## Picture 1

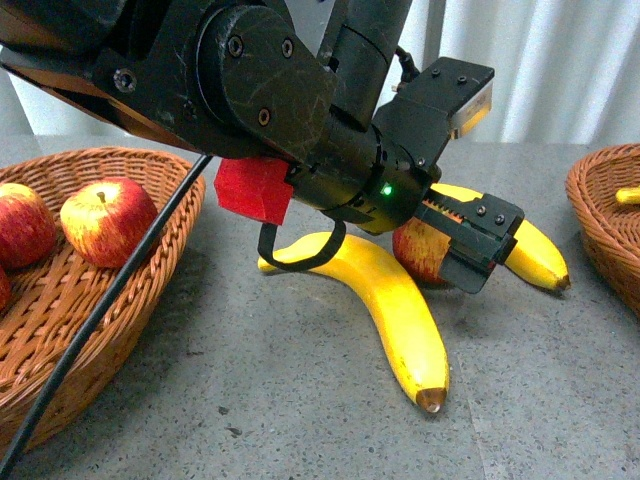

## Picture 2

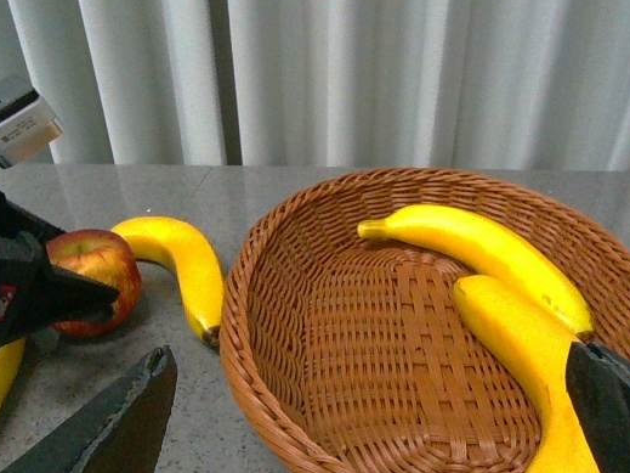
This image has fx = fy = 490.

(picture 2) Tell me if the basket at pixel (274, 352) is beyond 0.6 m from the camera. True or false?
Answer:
false
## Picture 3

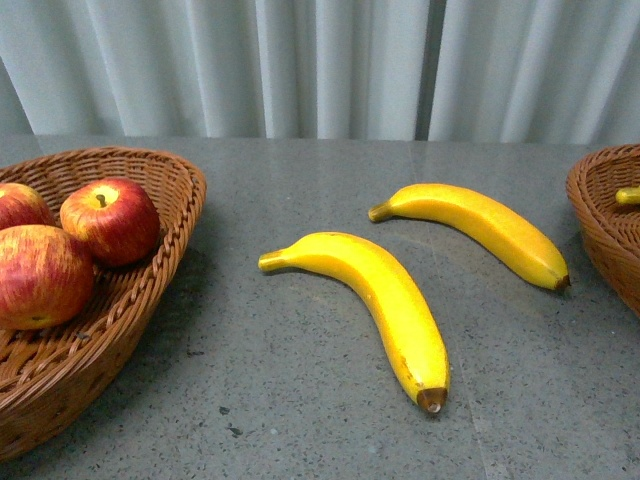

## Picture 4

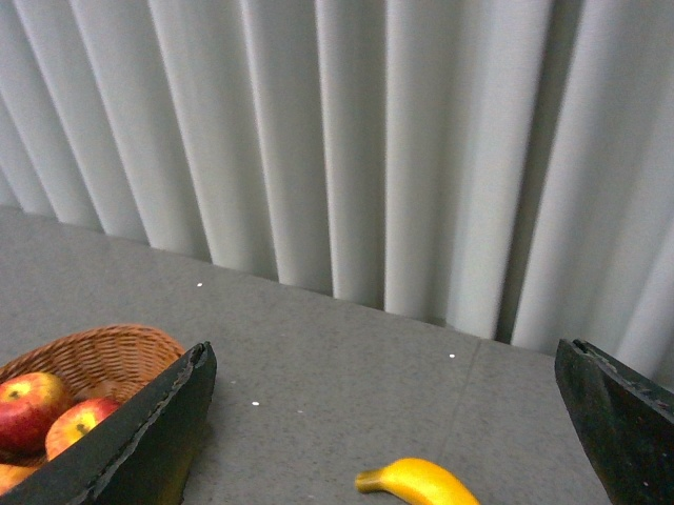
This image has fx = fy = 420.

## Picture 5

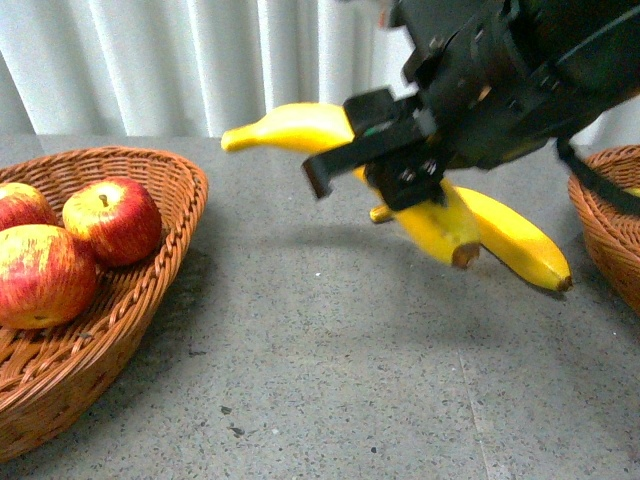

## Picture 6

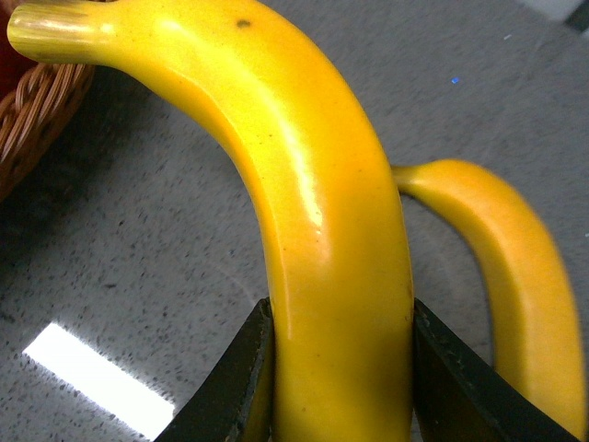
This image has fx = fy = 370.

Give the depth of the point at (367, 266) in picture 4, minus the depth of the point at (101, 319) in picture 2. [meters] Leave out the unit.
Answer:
0.303
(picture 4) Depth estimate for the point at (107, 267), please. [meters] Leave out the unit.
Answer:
0.766
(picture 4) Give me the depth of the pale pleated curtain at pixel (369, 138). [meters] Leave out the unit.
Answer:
0.518
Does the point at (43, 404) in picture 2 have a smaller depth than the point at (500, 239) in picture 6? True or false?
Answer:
false
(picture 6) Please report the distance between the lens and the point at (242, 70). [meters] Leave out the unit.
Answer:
0.086
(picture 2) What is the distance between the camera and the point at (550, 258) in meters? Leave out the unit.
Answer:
0.368
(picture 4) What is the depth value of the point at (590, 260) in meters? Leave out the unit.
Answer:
0.479
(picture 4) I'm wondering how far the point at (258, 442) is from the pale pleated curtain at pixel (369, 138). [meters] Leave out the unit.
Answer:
0.371
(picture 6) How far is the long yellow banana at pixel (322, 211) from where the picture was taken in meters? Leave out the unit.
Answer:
0.080
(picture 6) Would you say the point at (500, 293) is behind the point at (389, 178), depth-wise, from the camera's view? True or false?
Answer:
true
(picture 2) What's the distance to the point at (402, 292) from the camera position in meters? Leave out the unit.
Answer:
0.371
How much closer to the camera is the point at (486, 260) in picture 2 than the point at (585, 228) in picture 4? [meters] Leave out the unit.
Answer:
0.090
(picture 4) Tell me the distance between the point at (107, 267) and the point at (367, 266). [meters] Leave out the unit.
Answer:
0.488
